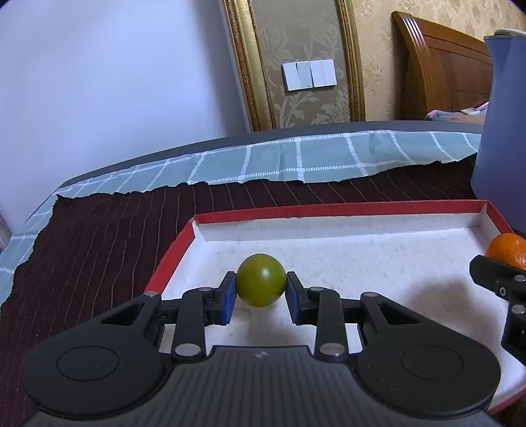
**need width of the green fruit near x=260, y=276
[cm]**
I'd say 3.0 centimetres.

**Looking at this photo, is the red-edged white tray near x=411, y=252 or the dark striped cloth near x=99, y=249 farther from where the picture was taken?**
My answer is the dark striped cloth.

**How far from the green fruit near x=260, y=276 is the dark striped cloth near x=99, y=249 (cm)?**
About 26.7 centimetres.

